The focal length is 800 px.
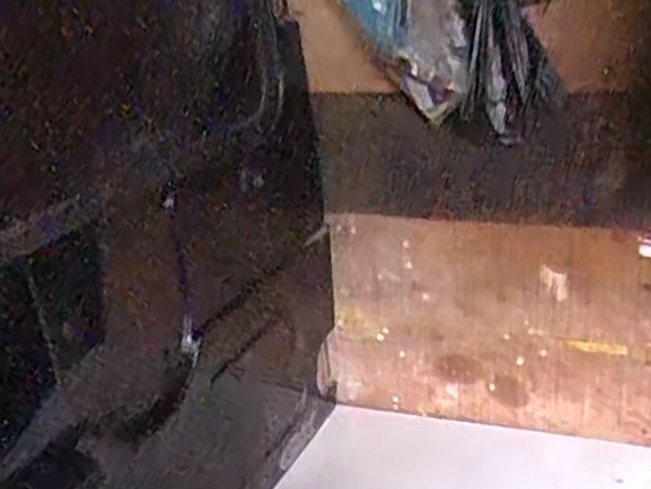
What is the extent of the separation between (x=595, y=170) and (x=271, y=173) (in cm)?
48.9

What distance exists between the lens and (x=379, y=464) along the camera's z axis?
3.989 ft

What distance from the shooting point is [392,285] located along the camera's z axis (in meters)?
1.246

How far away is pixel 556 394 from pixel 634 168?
16.79 inches

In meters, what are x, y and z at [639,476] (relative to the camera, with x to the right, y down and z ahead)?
(0.451, 0.333, 1.089)

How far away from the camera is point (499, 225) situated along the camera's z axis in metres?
1.125

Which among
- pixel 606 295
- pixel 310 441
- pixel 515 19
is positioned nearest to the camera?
pixel 515 19

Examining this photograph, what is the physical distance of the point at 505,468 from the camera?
116.0 cm

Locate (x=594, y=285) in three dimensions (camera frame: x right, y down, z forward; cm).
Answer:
(38.1, 5.8, 110.2)

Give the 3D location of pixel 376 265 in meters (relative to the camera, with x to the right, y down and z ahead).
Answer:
(0.080, 0.033, 1.244)

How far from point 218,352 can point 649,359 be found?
0.653 m

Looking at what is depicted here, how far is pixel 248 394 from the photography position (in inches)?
49.76

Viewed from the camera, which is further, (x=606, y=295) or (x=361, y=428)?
(x=361, y=428)

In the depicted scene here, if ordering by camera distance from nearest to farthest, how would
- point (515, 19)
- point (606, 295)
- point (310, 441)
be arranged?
point (515, 19) → point (606, 295) → point (310, 441)

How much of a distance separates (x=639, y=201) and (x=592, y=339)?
0.238m

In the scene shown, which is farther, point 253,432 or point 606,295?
point 253,432

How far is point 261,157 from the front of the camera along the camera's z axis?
1.236 m

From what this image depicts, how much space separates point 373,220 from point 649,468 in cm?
54.9

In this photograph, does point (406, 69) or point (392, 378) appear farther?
point (392, 378)

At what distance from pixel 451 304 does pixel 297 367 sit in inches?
11.11

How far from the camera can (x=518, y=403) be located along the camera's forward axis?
1227 mm

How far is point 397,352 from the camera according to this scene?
1.283m

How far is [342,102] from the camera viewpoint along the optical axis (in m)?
1.213
